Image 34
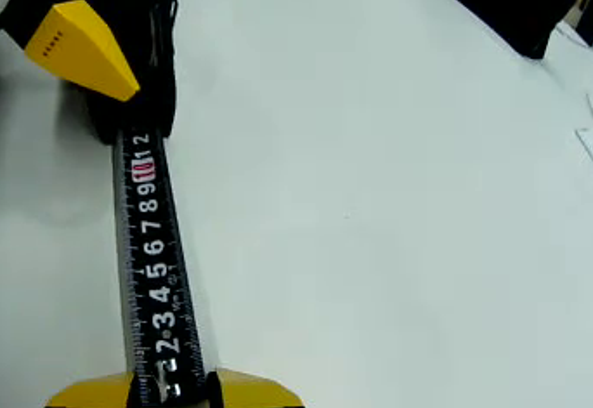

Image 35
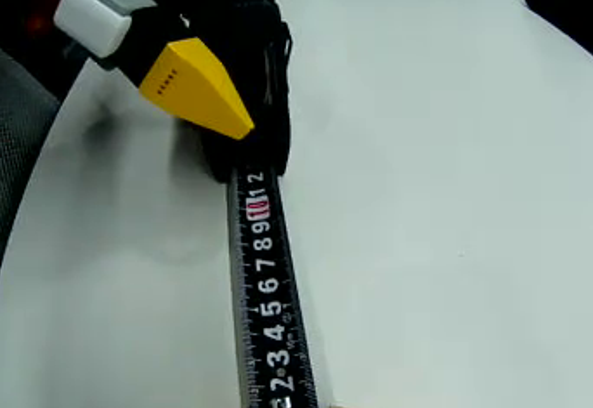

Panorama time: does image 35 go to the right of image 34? no
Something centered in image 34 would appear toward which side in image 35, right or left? right
